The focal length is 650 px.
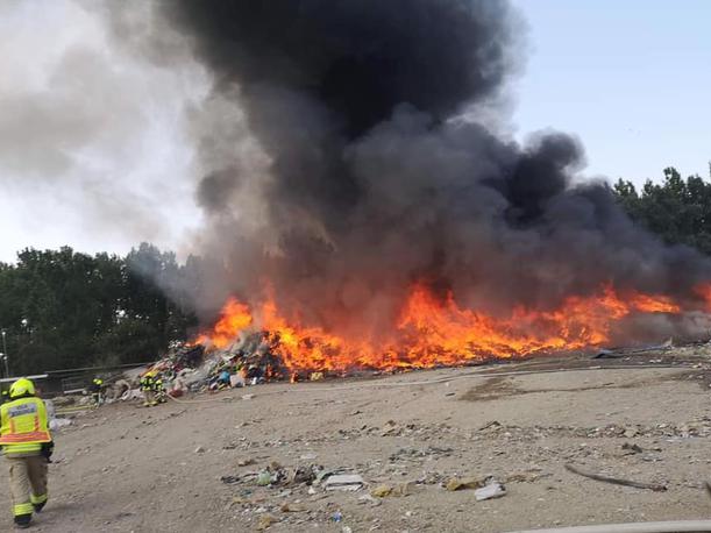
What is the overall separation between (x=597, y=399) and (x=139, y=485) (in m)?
6.93

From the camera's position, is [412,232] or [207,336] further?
[207,336]

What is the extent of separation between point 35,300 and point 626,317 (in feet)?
147

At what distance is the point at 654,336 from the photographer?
810 inches

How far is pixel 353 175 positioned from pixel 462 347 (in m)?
8.66

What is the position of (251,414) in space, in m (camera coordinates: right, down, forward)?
(-2.22, 3.19, 13.97)

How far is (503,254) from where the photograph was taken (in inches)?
910

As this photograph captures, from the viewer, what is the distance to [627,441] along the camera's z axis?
7134 mm

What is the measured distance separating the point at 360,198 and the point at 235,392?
10211mm

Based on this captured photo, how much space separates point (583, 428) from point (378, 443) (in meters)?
2.70

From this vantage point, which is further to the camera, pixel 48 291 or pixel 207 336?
pixel 48 291

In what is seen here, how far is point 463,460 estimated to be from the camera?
7.08m

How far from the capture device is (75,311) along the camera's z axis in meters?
48.2

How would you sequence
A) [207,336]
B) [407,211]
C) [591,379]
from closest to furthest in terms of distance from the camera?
[591,379] < [407,211] < [207,336]

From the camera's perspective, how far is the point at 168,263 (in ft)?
167

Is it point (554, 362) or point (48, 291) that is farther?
point (48, 291)

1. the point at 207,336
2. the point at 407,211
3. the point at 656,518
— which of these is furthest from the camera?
the point at 207,336

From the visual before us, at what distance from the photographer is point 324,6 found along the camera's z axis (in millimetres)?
26996

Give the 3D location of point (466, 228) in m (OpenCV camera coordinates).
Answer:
(4.02, -1.37, 23.40)

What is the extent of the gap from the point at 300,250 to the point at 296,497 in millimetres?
22083

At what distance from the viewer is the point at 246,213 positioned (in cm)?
3016

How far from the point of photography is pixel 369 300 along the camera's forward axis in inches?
986

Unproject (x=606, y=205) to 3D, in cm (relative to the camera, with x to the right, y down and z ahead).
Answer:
(1042, -253, 2656)
